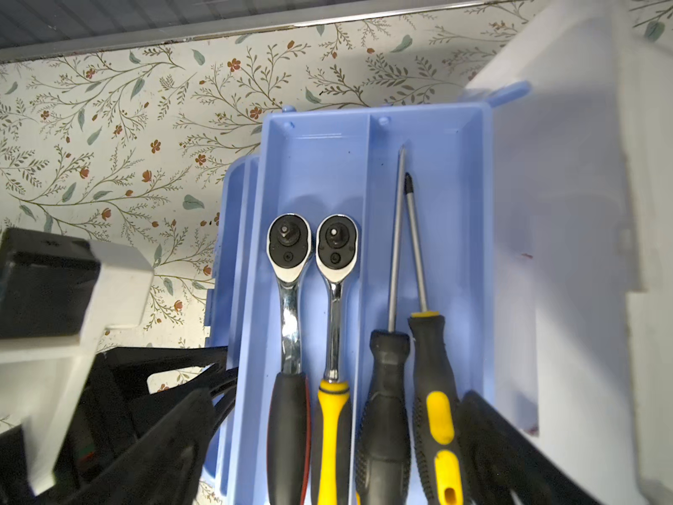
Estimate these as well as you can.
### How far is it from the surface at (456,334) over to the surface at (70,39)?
about 70.7 cm

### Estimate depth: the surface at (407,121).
about 15.7 cm

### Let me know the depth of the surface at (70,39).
about 46.3 cm

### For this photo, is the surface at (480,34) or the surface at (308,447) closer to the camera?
the surface at (308,447)

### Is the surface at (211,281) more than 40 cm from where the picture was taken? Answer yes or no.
no

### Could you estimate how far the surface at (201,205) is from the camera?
about 35.3 cm

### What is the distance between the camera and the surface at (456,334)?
about 14.9 cm

